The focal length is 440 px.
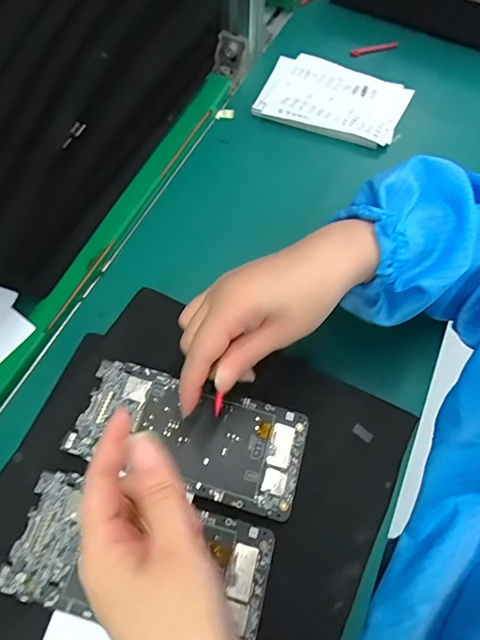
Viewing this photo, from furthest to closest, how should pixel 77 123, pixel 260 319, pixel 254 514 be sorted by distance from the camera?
pixel 77 123 > pixel 254 514 > pixel 260 319

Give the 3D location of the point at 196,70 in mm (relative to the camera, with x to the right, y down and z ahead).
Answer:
(-49, -278, 486)

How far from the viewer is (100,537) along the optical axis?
19.4 cm

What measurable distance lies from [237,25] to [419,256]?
388mm

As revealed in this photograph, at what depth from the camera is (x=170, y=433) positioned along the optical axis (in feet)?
0.990

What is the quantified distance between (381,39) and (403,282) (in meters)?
0.446

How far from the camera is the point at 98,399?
12.20 inches

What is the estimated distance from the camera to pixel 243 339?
261mm

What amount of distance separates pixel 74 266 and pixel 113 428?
201 millimetres

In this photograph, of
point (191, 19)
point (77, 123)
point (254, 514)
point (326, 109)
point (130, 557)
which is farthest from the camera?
point (326, 109)

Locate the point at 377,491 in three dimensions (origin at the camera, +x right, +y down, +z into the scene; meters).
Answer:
(0.093, 0.116, 0.294)

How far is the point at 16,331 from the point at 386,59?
539 mm

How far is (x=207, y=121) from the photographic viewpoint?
1.607 ft

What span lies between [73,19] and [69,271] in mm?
187

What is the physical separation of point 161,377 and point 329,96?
38.8 centimetres

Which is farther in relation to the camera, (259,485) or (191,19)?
(191,19)

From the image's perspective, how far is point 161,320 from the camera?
346 millimetres

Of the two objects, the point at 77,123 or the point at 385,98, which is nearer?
the point at 77,123

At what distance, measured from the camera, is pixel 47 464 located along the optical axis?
29.1cm

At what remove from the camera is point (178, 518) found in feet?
0.638

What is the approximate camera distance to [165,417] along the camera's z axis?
0.308m

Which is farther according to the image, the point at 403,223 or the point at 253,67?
the point at 253,67

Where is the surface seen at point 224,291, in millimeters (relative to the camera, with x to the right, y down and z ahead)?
(-10, -17, 262)
